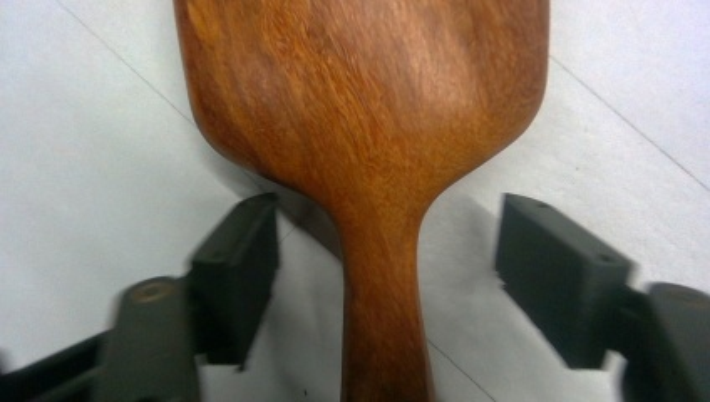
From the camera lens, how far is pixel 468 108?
67 mm

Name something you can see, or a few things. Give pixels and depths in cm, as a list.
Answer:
- handle [385,319]: 7.2 cm

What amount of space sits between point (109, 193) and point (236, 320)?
74mm

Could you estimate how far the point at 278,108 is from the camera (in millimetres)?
68

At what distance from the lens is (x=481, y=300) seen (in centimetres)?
11.0

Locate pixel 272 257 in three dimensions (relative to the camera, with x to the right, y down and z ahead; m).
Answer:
(-0.019, 0.013, 0.084)

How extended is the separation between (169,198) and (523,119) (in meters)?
0.10

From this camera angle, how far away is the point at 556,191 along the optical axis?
0.373ft

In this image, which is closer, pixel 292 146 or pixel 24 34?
pixel 292 146

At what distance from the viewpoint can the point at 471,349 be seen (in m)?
0.11

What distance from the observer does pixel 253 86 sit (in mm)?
68

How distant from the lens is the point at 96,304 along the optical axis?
107 mm

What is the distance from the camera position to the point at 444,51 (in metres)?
0.07

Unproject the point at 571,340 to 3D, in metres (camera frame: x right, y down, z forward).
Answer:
(0.040, 0.026, 0.066)

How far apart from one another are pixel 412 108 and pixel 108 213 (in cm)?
9.7

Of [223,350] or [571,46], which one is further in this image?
[571,46]

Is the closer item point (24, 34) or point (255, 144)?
point (255, 144)

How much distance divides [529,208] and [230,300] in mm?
66
